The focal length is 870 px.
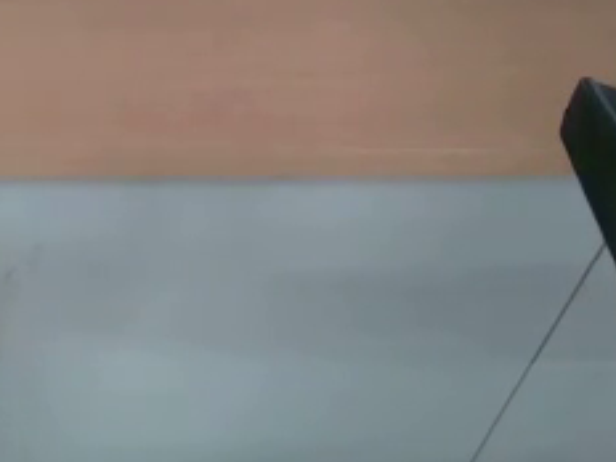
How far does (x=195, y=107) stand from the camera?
381 mm

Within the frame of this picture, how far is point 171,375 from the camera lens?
0.569 m

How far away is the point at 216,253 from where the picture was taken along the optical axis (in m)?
0.427

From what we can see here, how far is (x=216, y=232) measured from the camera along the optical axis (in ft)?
1.335

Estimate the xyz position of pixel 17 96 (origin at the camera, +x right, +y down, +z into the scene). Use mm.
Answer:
(-133, -61, 374)

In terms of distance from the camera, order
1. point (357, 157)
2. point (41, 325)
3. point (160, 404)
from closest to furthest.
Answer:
point (357, 157)
point (41, 325)
point (160, 404)

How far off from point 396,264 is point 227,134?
0.403 ft

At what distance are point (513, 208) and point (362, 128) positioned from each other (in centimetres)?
7.9

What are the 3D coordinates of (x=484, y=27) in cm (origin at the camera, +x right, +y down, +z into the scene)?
(8.6, -10.1, 43.2)

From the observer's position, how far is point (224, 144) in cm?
37.1

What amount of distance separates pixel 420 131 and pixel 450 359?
228 millimetres

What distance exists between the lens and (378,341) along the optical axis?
1.774 feet

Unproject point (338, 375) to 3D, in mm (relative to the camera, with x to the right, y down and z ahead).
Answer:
(18, 94, 588)

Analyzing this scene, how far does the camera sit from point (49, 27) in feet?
1.320

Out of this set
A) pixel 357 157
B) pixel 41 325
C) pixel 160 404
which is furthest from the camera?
pixel 160 404

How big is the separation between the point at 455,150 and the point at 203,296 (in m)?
0.165

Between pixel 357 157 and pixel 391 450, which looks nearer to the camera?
pixel 357 157

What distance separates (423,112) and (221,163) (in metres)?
0.096

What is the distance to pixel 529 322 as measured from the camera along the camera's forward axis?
53.0cm

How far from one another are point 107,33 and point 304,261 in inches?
5.90

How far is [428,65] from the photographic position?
412 mm

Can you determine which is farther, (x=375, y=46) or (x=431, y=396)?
(x=431, y=396)
